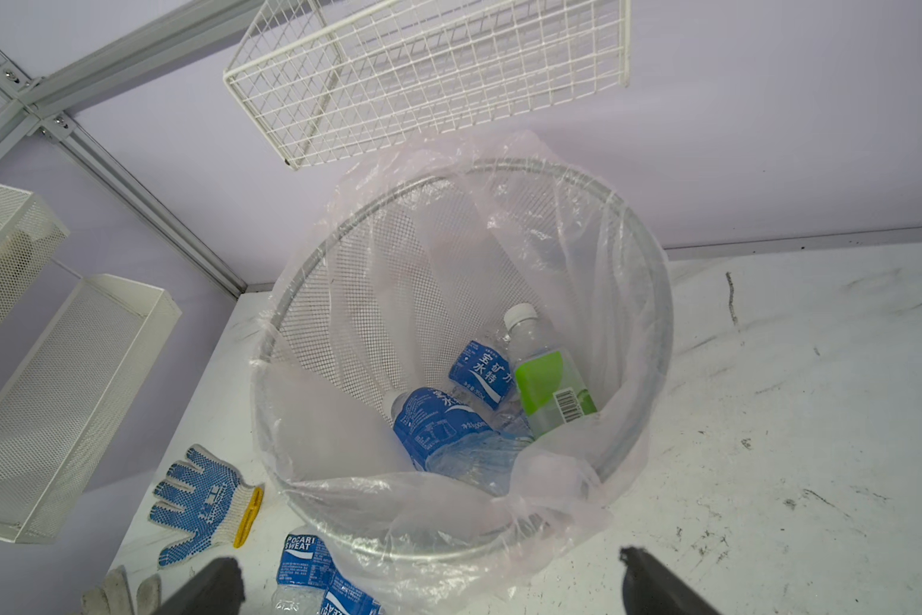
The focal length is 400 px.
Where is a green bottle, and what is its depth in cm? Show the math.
Location: (549, 380)
Edge pixels: (515, 376), (568, 352)
Size in pixels = sqrt((568 - 515)^2 + (376 - 352)^2) = 58 px
Actual size: about 5.0 cm
Distance from the camera = focal length * actual size / size in pixels = 400 * 5.0 / 58 = 34.5 cm
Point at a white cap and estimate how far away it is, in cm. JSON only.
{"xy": [521, 310], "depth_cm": 38.1}
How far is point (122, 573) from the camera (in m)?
0.595
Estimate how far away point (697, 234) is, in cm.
51.9
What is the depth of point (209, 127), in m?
0.547
